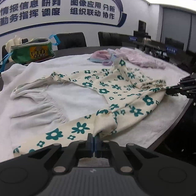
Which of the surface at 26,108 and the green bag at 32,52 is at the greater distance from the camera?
green bag at 32,52
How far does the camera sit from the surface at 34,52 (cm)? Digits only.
63.2
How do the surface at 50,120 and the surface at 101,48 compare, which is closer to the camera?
surface at 50,120
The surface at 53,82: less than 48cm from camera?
Yes.
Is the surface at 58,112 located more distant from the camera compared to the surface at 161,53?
No.
